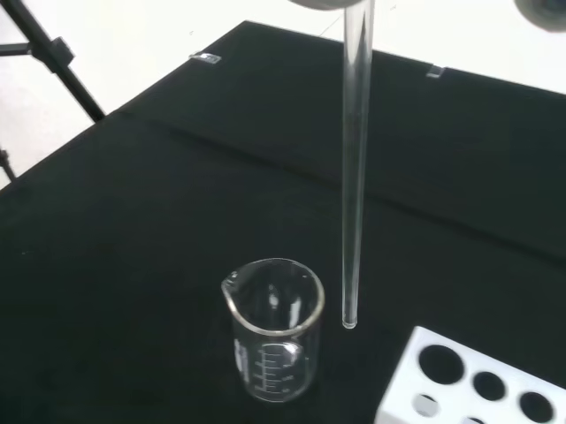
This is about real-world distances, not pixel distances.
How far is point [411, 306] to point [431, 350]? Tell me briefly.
The 3D distance between point [411, 306] and point [431, 350] comes to 13.2cm.
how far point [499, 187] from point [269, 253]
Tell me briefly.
The straight-line distance between point [499, 187] and point [269, 253] is 28.6cm.
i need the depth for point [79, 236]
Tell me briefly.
Point [79, 236] is at a depth of 56.0cm.
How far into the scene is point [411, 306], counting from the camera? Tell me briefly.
In this image, the depth of point [411, 306] is roughly 49.8cm.
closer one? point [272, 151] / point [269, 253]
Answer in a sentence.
For point [272, 151] versus point [269, 253], closer to the camera is point [269, 253].
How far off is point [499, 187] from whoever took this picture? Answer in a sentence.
The distance from the camera to point [499, 187] comes out to 63.0cm.
